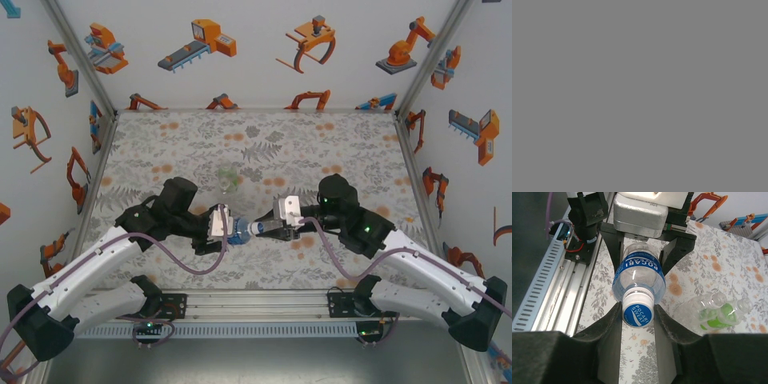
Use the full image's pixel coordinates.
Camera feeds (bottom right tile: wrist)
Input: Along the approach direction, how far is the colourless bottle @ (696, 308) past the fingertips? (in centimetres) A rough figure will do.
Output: 11
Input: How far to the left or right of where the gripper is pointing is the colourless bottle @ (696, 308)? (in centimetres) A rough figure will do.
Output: 13 right
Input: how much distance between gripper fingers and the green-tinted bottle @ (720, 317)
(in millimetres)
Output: 293
